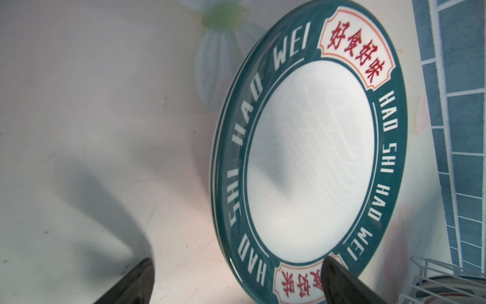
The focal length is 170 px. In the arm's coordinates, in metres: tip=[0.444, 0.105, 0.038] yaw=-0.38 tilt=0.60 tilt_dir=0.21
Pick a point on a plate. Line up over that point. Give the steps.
Plate: pixel (309, 146)
Going straight down, the gripper lands at: (235, 265)
Offset right in the image ≈ 0.079 m
Offset up in the image ≈ 0.058 m
Image right, in the arm's axes = (cos(yaw), sin(yaw)) = (cos(-0.38), sin(-0.38)) = (0.929, -0.371)
Image up, in the arm's axes = (-sin(yaw), cos(yaw)) = (0.371, 0.929)
Move = offset right × image right + offset up × image up = 0.079 × (0.929, -0.371) + 0.058 × (0.371, 0.929) = (0.095, 0.025) m
New position = tip + move = (0.444, 0.105) + (0.095, 0.025) = (0.539, 0.130) m
Length of the move = √(0.095² + 0.025²) = 0.098 m
Already lined up (within 0.02 m)? 0.098 ≥ 0.02, so no
